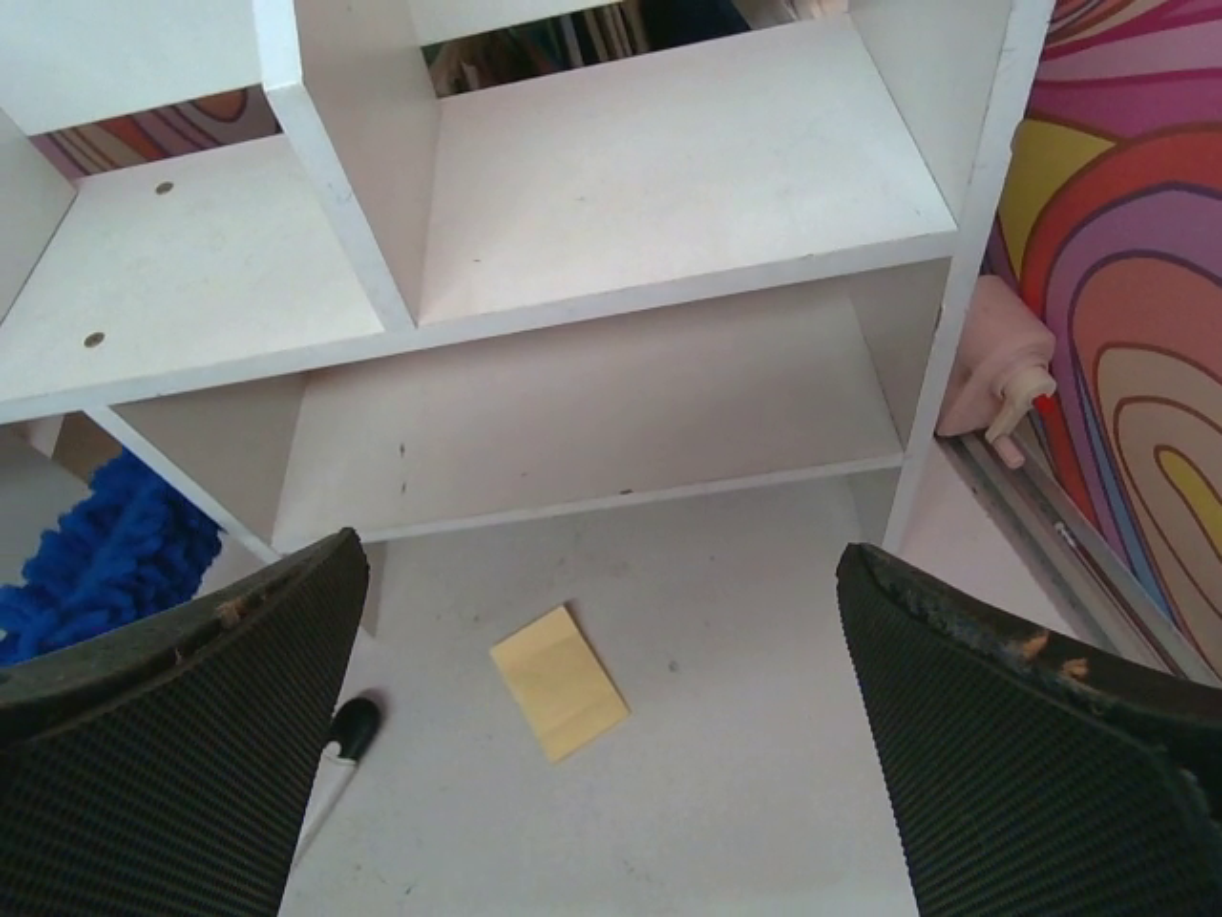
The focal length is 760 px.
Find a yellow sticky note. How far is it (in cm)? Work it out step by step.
Position in the image: (562, 688)
Opposite edges: (524, 629), (591, 738)
Apparent size = √((591 − 524)² + (738 − 629)²) = 128 px
Physical size ≈ 7.5 cm
Distance from the camera = focal length × physical size / apparent size = 760 × 7.5 / 128 = 44.5 cm
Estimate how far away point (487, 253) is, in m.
0.28
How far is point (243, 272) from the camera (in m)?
0.30
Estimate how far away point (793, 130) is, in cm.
28.2
